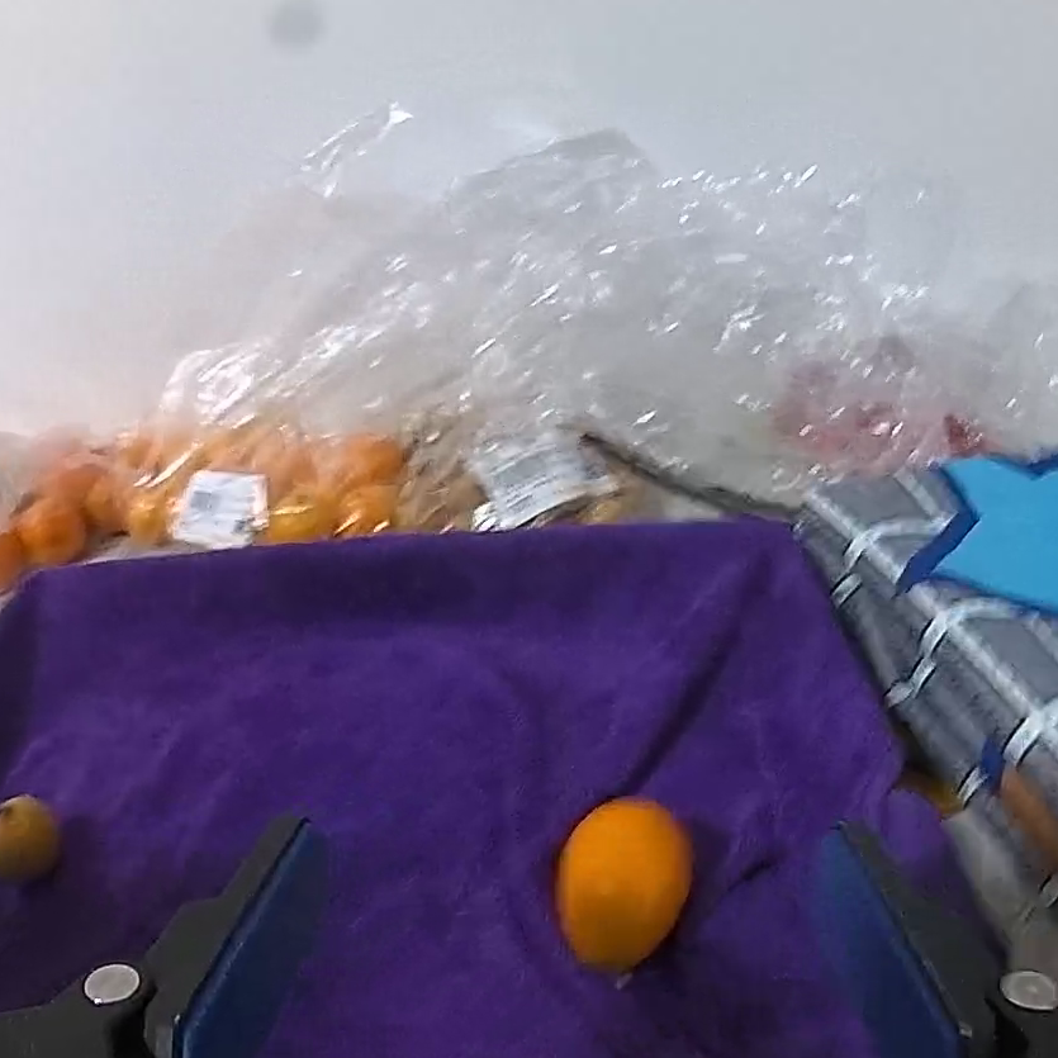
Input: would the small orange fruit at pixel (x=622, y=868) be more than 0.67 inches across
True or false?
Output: True
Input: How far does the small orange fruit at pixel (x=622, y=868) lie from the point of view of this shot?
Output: Estimated at 17.4 centimeters.
